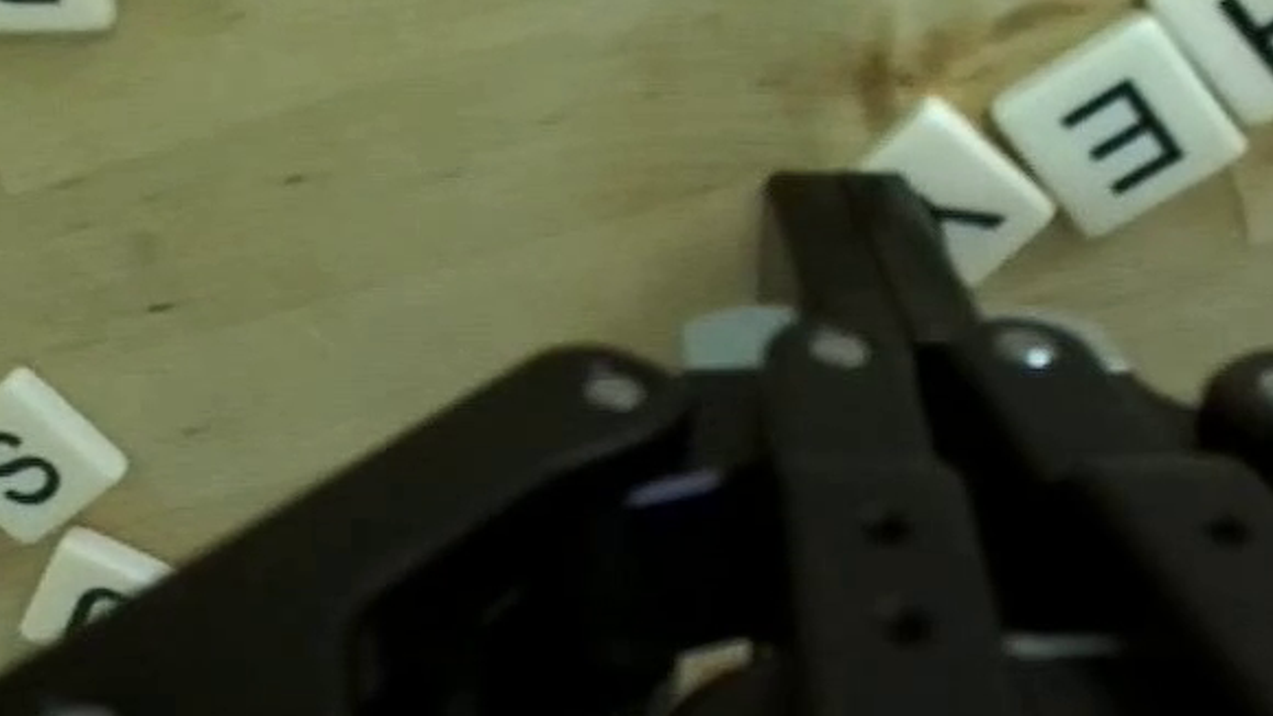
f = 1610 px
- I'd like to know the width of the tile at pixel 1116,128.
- 0.7 inches
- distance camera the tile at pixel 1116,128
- 6.4 inches
